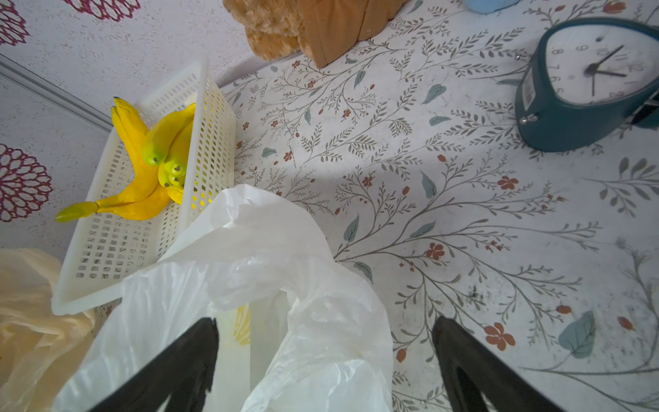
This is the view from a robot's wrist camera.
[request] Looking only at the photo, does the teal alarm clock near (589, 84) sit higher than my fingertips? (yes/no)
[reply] Yes.
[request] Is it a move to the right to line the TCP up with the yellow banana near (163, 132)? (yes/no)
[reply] No
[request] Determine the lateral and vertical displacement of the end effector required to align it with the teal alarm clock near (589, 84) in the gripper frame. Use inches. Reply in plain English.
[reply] Aligning the claw with the teal alarm clock near (589, 84) in the end effector's frame takes 7.8 in to the right and 3.3 in up.
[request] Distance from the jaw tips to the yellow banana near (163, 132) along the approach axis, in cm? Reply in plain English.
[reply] The remaining forward travel before the fingers are even with the yellow banana near (163, 132) is 30.1 cm.
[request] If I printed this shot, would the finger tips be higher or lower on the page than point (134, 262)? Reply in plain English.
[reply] The finger tips are lower in the shot.
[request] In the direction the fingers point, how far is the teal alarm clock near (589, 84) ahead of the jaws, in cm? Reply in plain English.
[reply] Depth-wise, along the approach, the teal alarm clock near (589, 84) lies in front of the fingers by 13.3 cm.
